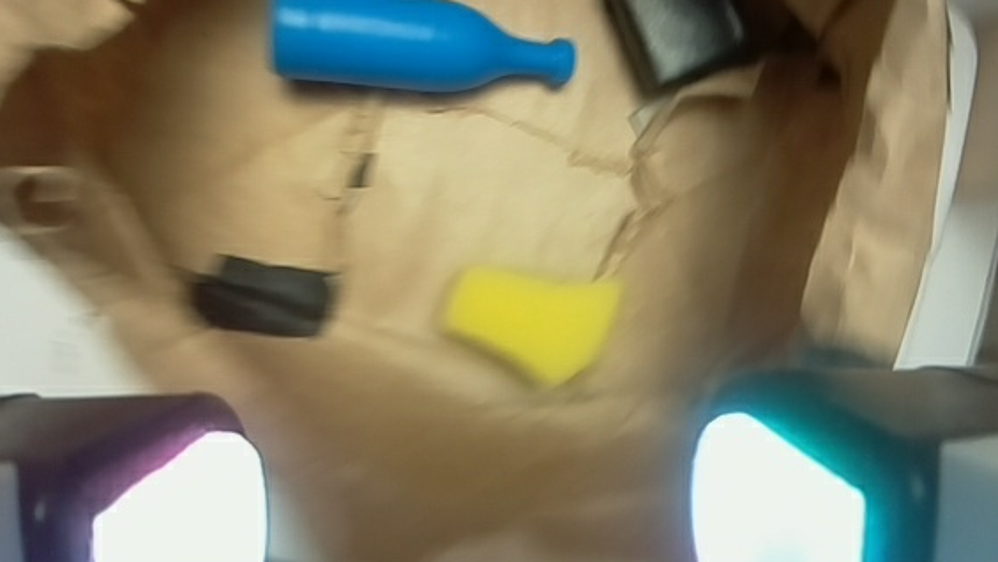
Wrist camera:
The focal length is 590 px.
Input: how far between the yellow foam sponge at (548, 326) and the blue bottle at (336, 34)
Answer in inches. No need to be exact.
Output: 5
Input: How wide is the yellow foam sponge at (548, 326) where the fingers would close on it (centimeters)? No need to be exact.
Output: 3
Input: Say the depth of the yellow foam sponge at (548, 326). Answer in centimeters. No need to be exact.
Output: 20
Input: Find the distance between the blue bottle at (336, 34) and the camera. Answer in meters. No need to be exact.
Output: 0.19
